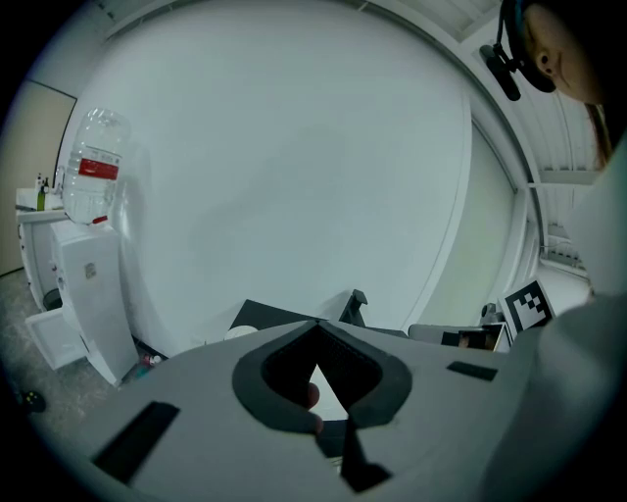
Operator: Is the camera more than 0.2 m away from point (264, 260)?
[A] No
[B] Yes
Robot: [B] Yes
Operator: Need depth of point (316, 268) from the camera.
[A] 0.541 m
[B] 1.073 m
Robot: [A] 0.541 m
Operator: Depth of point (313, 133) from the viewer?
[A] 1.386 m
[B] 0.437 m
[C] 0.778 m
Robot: [B] 0.437 m
